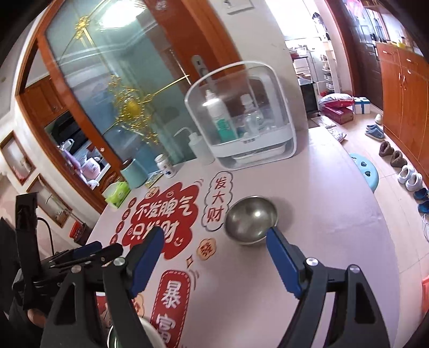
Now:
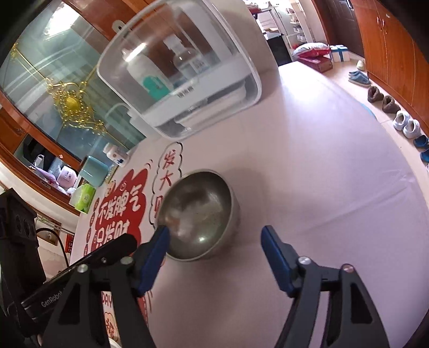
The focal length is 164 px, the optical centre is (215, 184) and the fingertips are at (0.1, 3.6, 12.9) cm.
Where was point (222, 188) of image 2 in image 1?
[273, 210]
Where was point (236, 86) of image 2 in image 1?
[281, 144]
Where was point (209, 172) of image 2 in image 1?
[264, 198]
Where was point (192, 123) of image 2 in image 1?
[244, 162]
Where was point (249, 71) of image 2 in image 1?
[291, 136]
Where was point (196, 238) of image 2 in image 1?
[255, 232]
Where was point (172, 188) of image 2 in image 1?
[238, 204]
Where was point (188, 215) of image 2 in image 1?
[250, 220]
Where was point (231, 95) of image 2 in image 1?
[275, 149]
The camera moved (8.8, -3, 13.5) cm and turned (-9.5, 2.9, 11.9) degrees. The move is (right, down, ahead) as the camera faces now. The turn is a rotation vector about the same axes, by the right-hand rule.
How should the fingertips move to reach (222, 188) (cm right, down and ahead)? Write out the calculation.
In image 1: (273, 210)
Lens distortion: too large to triangulate
Estimated depth ≈ 18.7 cm
Right of the camera = (x - centre x) × depth / focal length = (222 - 215) × 18.7 / 164 = 0.8 cm
Down from the camera = (y - centre y) × depth / focal length = (188 - 184) × 18.7 / 164 = 0.5 cm
From the fingertips = (right, down, depth) - fingertips = (0.8, 0.5, 18.7) - (0.1, 3.6, 12.9) = (0.7, -3.1, 5.8) cm
Between the fingers? no
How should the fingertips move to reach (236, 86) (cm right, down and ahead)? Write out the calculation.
In image 1: (281, 144)
Lens distortion: too large to triangulate
Estimated depth ≈ 25.8 cm
Right of the camera ≈ 3.9 cm
Down from the camera ≈ -17.9 cm
From the fingertips = (right, down, depth) - fingertips = (3.9, -17.9, 25.8) - (0.1, 3.6, 12.9) = (3.8, -21.5, 12.9) cm
Between the fingers? no
